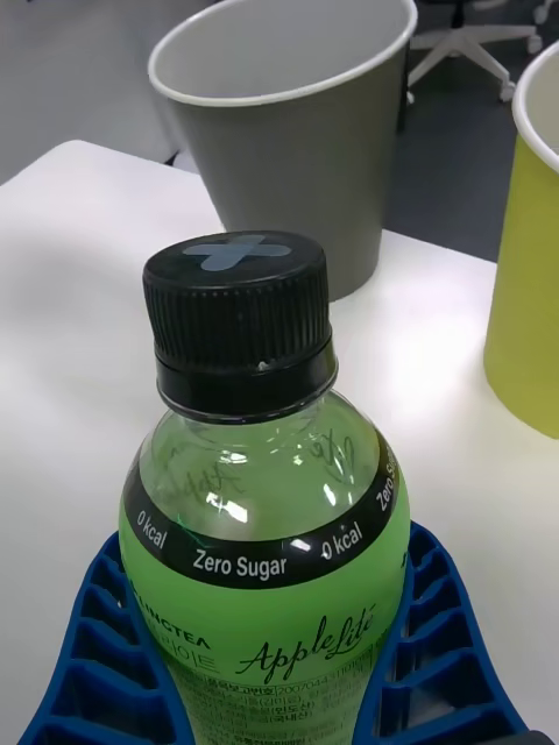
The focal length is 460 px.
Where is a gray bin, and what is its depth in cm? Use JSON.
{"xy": [308, 118], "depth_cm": 30.6}
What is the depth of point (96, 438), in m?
0.445
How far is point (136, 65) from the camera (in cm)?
174.1
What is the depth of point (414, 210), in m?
1.624
